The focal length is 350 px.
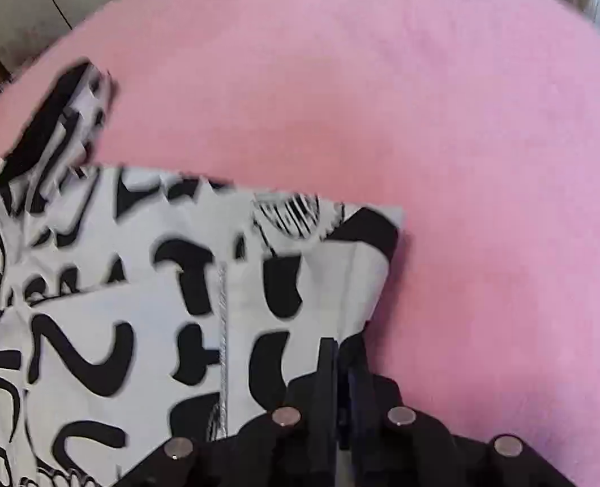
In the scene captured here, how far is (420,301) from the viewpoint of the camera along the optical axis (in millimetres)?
132

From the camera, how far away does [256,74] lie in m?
0.25

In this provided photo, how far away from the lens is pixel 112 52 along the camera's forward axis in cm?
45.5

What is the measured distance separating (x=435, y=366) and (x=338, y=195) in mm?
91

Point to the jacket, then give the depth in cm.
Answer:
[130, 320], 16.1 cm

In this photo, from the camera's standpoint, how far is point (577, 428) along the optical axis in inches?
3.40

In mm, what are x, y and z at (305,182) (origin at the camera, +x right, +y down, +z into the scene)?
(3, -31, 176)

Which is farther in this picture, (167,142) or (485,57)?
(167,142)

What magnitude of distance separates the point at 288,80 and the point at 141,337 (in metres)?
0.19

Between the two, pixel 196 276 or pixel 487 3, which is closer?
pixel 196 276

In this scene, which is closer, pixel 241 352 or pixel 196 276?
pixel 241 352

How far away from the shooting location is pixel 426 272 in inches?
5.37

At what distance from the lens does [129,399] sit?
0.14 m

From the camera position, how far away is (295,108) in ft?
0.69

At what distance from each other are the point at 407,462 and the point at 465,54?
0.24 m

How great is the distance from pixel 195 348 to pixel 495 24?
30.6cm

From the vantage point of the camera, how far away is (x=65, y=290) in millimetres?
191

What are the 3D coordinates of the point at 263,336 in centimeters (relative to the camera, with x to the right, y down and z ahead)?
(-1.5, 3.6, 13.2)
